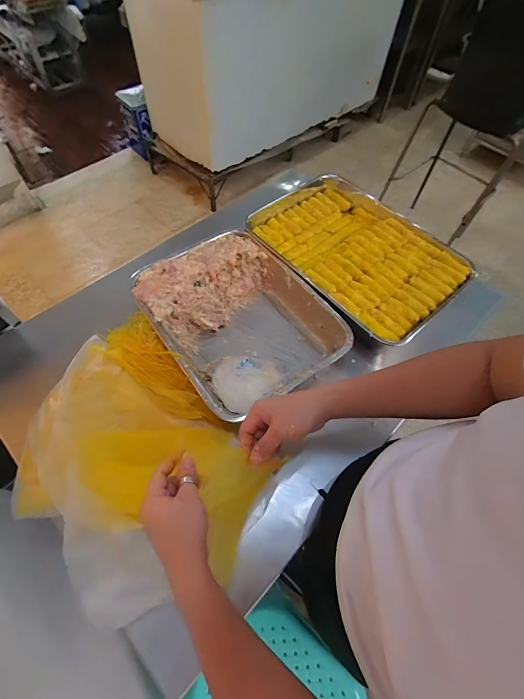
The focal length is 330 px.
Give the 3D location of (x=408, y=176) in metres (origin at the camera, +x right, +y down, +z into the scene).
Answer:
(0.969, -1.138, 2.191)

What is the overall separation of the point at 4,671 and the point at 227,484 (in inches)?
16.19

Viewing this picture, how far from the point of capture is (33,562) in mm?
629

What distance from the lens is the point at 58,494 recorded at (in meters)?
0.478

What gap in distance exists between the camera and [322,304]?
690mm

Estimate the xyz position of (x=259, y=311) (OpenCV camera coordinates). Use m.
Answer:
(-0.005, -0.088, 0.765)

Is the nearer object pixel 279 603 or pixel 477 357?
pixel 477 357

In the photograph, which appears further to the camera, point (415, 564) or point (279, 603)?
point (279, 603)

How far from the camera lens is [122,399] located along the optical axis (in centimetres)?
60.3

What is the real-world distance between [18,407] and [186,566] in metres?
0.509

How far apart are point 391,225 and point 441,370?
53.1cm

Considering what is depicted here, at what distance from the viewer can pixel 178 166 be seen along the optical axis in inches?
93.32

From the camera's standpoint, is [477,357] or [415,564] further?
[477,357]

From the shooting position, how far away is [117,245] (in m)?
2.168

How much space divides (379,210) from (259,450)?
720mm

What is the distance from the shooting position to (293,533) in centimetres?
54.8

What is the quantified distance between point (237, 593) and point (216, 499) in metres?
0.168

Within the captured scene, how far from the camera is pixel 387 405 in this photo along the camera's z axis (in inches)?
17.87

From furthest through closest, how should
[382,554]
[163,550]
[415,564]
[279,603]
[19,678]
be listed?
[279,603]
[19,678]
[163,550]
[382,554]
[415,564]

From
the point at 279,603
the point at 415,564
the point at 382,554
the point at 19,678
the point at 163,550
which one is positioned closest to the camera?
the point at 415,564

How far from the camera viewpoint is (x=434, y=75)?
157.4 centimetres

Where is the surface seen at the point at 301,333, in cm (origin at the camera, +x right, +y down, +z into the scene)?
(8.7, -3.4, 73.8)

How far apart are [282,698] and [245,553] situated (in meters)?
0.225
